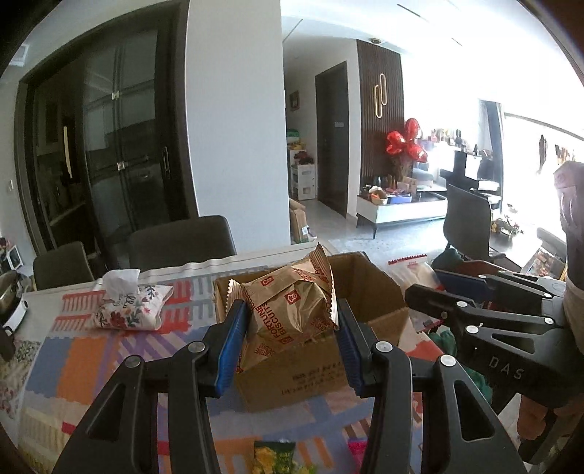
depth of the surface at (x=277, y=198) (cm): 145
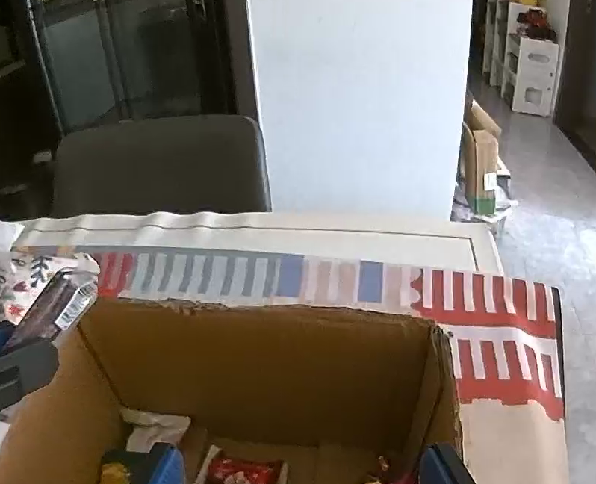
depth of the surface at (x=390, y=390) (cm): 27
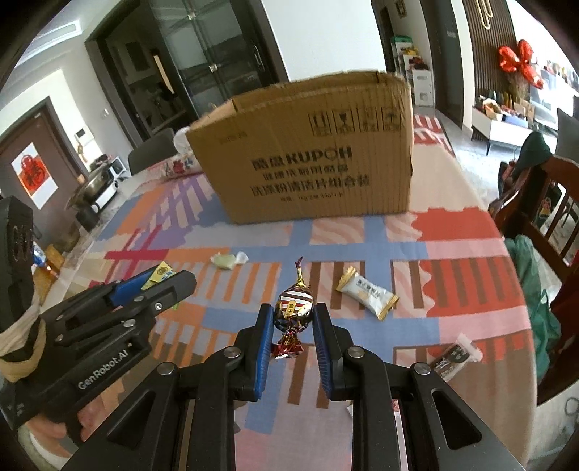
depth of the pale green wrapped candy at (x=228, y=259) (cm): 26
